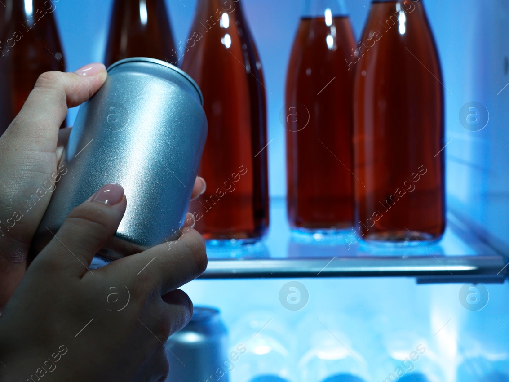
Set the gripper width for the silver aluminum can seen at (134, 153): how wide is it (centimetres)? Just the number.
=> 6.8
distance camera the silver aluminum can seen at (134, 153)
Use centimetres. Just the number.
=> 41.6
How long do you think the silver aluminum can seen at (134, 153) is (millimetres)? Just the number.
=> 105
